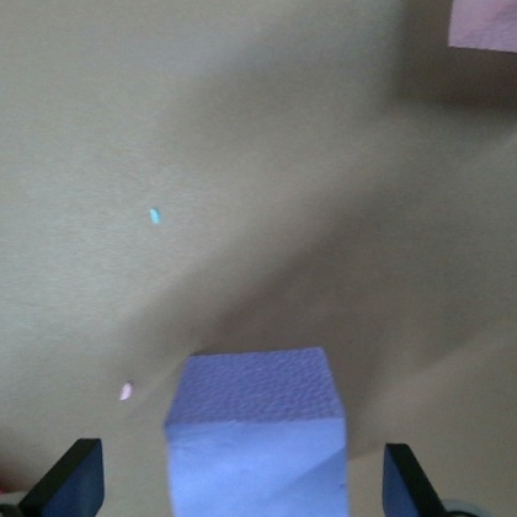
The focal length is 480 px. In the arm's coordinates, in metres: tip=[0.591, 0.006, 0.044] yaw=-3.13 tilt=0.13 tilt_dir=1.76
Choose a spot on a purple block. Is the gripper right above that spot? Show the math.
Purple block: at (259, 459)
Where the gripper would land: (243, 467)
Offset right in the image ≈ 0.006 m
Offset up in the image ≈ 0.011 m
Image right, in the arm's axes = (cos(yaw), sin(yaw)) = (cos(-3.13), sin(-3.13)) = (-1.000, -0.012)
Image up, in the arm's axes = (-sin(yaw), cos(yaw)) = (0.012, -1.000)
Move = offset right · image right + offset up · image up = 0.006 · (-1.000, -0.012) + 0.011 · (0.012, -1.000) = (-0.006, -0.011) m
Goal = tip + move = (0.591, 0.006) + (-0.006, -0.011) = (0.585, -0.005) m
Length of the move = √((-0.006)² + (-0.011)²) = 0.013 m
Lined up (within 0.02 m)? 0.013 < 0.02, so yes
